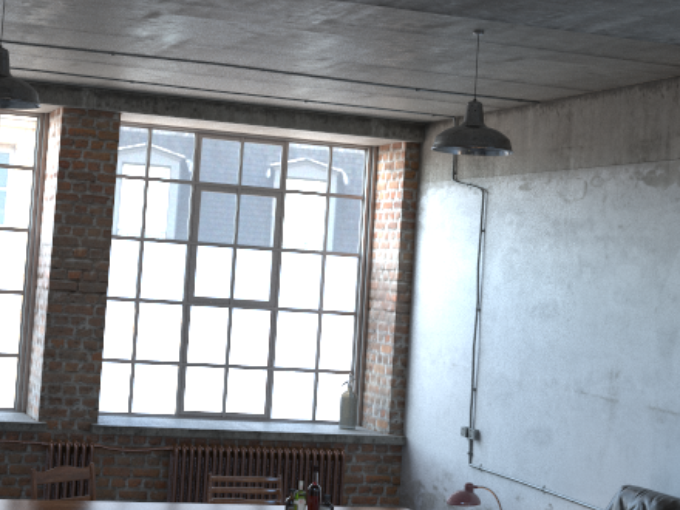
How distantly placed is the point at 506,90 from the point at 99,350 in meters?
4.38

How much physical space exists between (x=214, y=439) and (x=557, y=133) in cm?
430

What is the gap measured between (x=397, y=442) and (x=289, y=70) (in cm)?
445

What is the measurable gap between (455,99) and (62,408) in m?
4.47

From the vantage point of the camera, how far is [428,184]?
13471 millimetres

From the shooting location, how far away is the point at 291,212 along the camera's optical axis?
14.0 m

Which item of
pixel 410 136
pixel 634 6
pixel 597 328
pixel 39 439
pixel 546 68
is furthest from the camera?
pixel 410 136

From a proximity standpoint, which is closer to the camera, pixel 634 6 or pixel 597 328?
pixel 634 6

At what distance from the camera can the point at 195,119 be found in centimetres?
1276

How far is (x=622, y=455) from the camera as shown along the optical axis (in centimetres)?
1027

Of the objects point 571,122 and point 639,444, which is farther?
point 571,122

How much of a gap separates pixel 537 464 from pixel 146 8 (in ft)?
16.9

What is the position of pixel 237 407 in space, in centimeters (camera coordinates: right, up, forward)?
(-104, -152, 1383)

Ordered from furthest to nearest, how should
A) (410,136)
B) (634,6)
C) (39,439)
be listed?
(410,136), (39,439), (634,6)

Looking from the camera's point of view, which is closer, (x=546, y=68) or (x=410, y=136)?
(x=546, y=68)

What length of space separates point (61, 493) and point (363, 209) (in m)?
4.30

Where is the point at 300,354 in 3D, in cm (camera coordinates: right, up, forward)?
(-41, -101, 1408)

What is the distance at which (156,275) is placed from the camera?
13.5 meters

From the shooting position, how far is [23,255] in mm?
13002

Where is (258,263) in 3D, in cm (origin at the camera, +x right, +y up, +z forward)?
(-82, -9, 1391)

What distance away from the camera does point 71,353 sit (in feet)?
40.7

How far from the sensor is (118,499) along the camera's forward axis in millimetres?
12586

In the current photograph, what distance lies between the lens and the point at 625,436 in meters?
10.3
